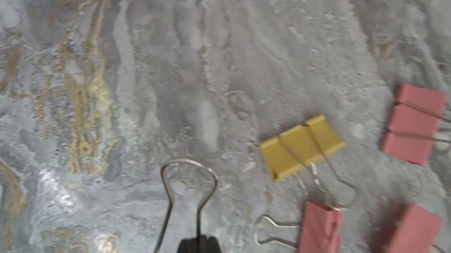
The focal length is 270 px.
Tell me how far it is between the pink clip at (320, 238) and the yellow clip at (296, 140). (in cm) Leave out the unit.
6.1
The pink clip at (320, 238) — depth (cm)? Leave out the unit.
17.9
The yellow clip at (296, 140) — how long is it (cm)? Leave out the unit.
5.1
